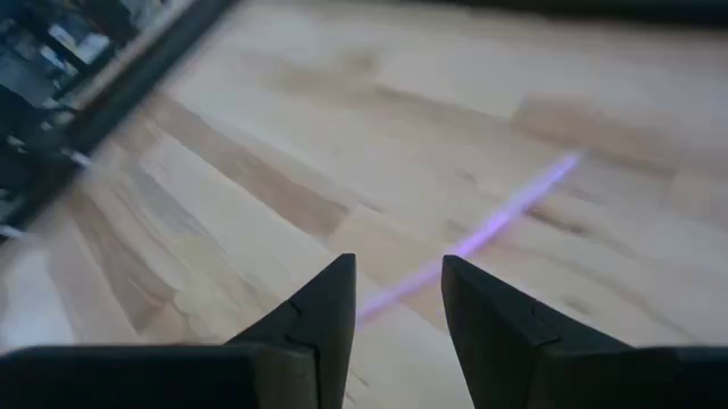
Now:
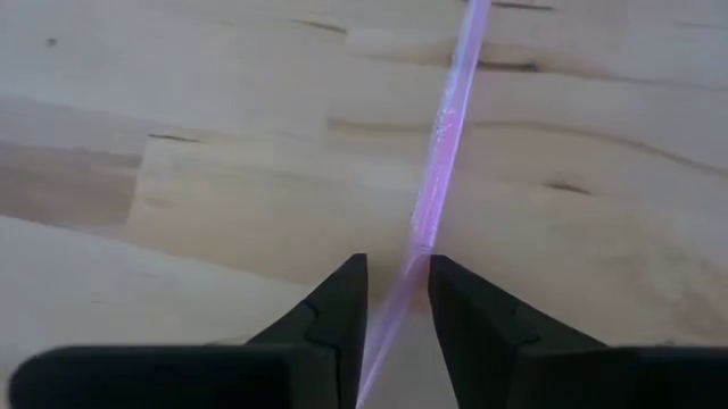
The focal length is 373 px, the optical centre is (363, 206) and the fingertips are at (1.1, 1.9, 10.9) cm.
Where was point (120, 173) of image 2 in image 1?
[338, 214]
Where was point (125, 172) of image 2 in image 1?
[339, 213]
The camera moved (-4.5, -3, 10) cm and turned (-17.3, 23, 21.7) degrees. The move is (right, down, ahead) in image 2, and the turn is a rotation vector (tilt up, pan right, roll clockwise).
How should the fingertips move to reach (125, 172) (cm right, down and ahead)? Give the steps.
Same point in image 1: (339, 213)
Lens distortion: small
With the camera's turn undone = (339, 213) rotated by (17.3, -23, -21.7) degrees = (156, 134)
Disparity in y = 134 - 172 = -38 px
Pixels from centre = 134 - 206 = -72 px
Depth = (focal length × move down - pixels from centre × move ahead) / disparity = (373 × (-3) - (-72) × 10) / (-38) = (-1119 - (-720)) / (-38) = -399 / (-38) = 10.5 cm
Right of the camera = (x - centre x) × depth / focal length = (125 - 363) × 10.5 / 373 = -6.7 cm
Down from the camera = (y - centre y) × depth / focal length = (172 - 206) × 10.5 / 373 = -1.0 cm
Offset = (right, down, depth) - fingertips = (-6.7, -1.0, 10.5) - (1.1, 1.9, 10.9) = (-7.8, -2.9, -0.4) cm
Between the fingers? no
